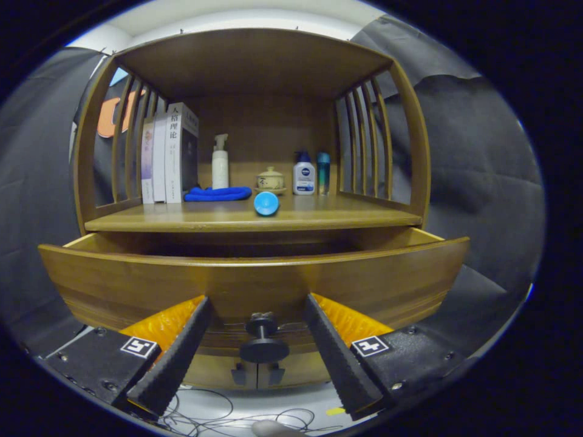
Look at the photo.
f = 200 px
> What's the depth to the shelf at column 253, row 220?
Roughly 9.1 in.
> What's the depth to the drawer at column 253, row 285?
Roughly 5.3 in.
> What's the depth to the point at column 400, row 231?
Roughly 11.7 in.
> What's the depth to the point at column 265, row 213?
Roughly 9.7 in.
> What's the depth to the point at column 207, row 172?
Roughly 20.2 in.
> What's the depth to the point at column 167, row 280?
Roughly 4.8 in.
